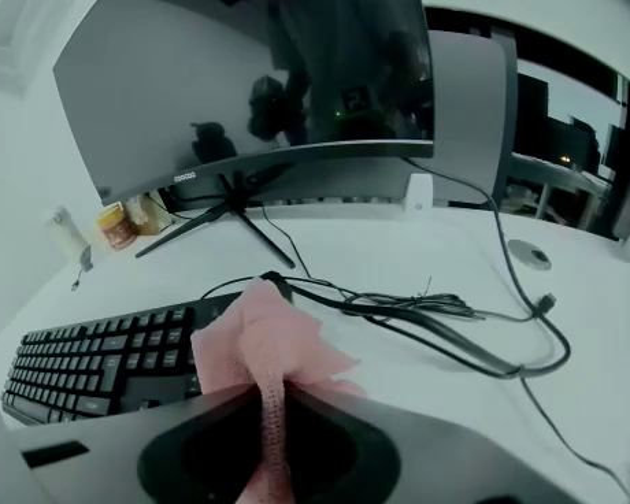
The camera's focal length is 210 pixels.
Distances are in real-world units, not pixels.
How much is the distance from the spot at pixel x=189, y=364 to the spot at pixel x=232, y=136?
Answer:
24cm.
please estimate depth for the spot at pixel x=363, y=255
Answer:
25cm.
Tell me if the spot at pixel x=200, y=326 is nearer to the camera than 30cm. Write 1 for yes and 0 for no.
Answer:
1
